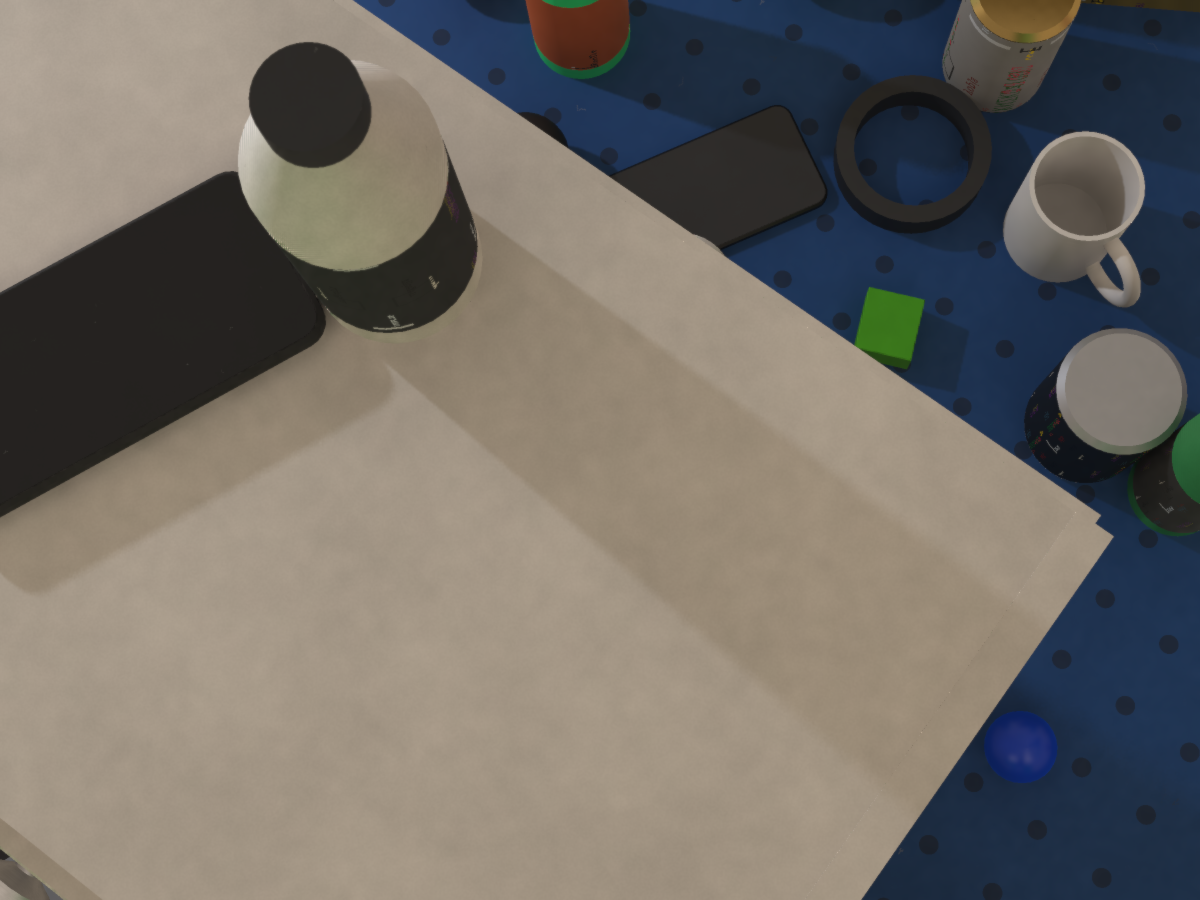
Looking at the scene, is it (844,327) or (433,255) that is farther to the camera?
(844,327)

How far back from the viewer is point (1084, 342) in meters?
1.041

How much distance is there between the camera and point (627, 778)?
23.01 inches

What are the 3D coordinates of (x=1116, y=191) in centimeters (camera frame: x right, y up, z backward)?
(32.0, 16.0, -112.2)

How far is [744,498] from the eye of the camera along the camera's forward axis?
599 millimetres

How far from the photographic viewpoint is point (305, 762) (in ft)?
1.937

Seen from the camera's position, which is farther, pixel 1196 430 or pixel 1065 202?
pixel 1065 202

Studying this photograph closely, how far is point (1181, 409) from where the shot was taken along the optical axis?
3.385ft

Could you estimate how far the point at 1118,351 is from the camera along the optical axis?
1.038m

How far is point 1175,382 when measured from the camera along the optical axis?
1.033 meters

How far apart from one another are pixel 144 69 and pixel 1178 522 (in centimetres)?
69.7

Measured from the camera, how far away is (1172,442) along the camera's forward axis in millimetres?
1036

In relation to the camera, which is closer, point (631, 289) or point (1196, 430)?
point (631, 289)

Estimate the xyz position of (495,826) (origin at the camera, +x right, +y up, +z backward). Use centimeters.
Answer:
(-3.4, -12.1, -58.4)

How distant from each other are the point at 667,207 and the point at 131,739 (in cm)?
66.0

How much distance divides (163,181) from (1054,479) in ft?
2.228

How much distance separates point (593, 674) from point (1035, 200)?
59.3 cm
